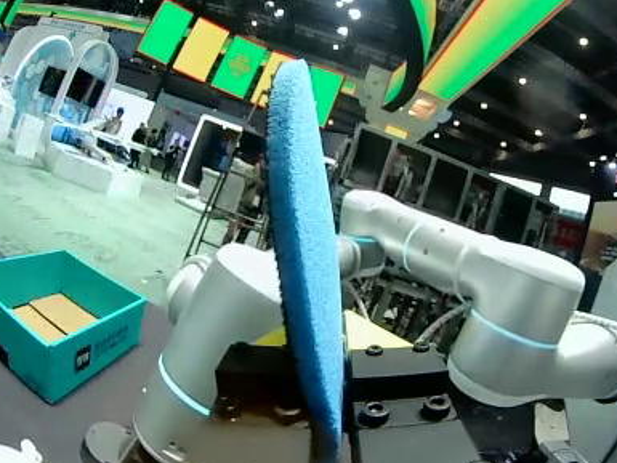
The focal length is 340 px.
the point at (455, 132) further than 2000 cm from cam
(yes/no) no
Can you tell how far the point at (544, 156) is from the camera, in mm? 6337 mm
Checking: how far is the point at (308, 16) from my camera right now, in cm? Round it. 586 cm
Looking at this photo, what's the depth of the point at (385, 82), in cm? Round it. 674 cm
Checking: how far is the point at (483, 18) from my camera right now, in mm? 3770 mm
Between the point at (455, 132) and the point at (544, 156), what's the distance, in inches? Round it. 90 in
